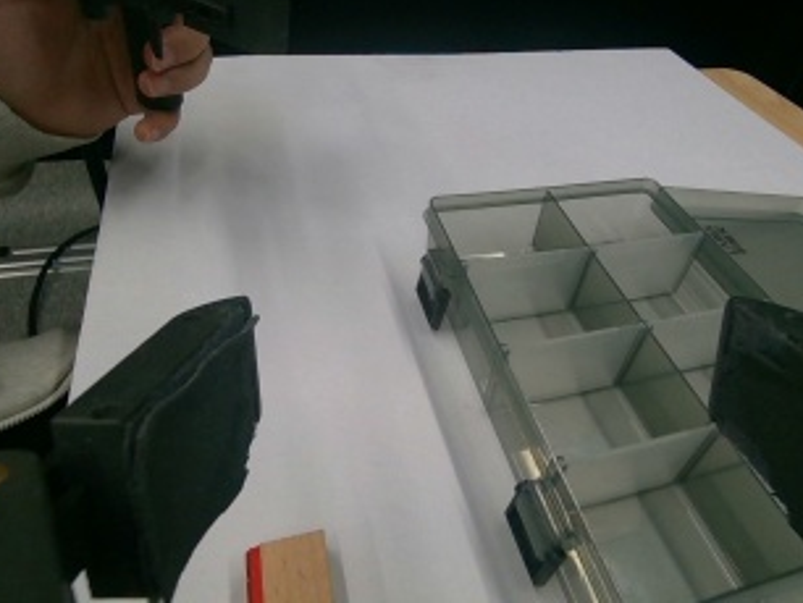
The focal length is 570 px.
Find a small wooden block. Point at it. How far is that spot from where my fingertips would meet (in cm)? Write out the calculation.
Where the fingertips would meet: pixel (482, 321), depth ≈ 11.2 cm
Small wooden block: pixel (284, 562), depth ≈ 17.6 cm
Forward = object depth - fingertip depth = 17.6 - 11.2 = 6.4 cm
Right of the fingertips ≈ -5.6 cm
Down from the fingertips ≈ 7.8 cm
Total distance = √(forward² + right² + down²) = √(6.4² + (-5.6)² + 7.8²) = 11.5 cm
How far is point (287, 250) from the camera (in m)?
0.303
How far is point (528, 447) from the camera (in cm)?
19.7
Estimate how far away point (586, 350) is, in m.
0.228
